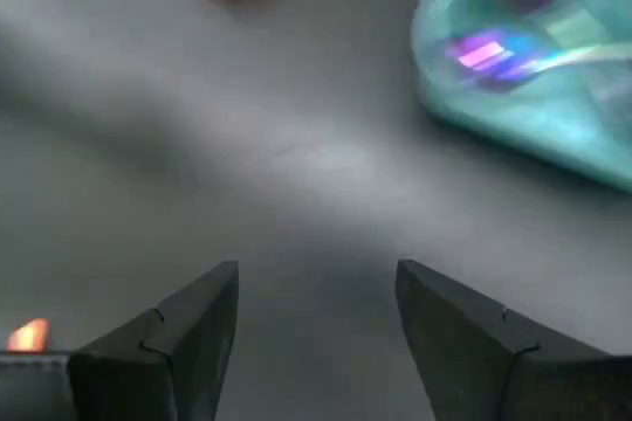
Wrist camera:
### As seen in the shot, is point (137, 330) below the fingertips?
Yes

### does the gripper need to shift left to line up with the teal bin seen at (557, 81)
No

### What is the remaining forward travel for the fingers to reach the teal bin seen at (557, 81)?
17.8 cm

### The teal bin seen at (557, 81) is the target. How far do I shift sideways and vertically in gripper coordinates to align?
Right: 17.9 cm and up: 5.0 cm

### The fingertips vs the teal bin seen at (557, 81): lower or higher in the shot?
Lower

